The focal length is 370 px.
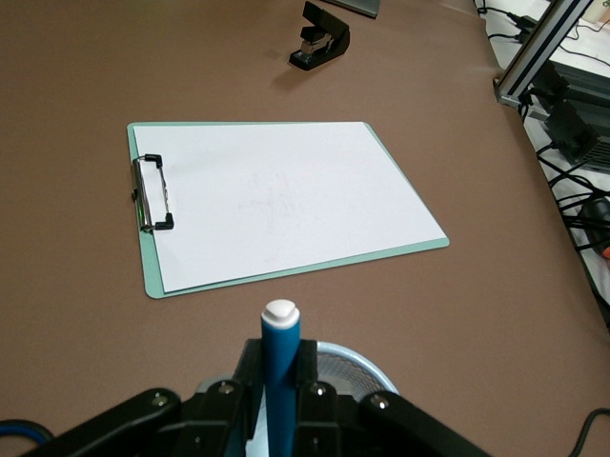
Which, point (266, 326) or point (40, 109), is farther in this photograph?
point (40, 109)

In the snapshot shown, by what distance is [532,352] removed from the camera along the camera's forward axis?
341 millimetres

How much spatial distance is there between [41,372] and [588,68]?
1358 mm

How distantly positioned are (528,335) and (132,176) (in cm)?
41.1

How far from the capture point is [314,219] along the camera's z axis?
375 mm

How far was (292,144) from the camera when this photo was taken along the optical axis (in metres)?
0.448

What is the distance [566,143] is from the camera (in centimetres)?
60.8

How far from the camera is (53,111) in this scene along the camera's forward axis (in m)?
0.386

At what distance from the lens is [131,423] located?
10.0 cm

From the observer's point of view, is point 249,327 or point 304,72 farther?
point 304,72

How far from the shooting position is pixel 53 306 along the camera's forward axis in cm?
26.1

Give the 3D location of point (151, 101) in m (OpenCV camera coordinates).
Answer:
(-0.186, -0.154, 0.437)

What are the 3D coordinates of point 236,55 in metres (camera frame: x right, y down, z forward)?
(-0.107, -0.266, 0.558)

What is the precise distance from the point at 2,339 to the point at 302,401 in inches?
9.34

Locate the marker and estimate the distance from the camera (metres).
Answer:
[278, 372], 0.145 metres

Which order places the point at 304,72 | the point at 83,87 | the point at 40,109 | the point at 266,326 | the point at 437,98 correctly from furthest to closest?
1. the point at 437,98
2. the point at 304,72
3. the point at 83,87
4. the point at 40,109
5. the point at 266,326

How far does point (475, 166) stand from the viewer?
1.727 feet

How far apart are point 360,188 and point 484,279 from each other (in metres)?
0.165
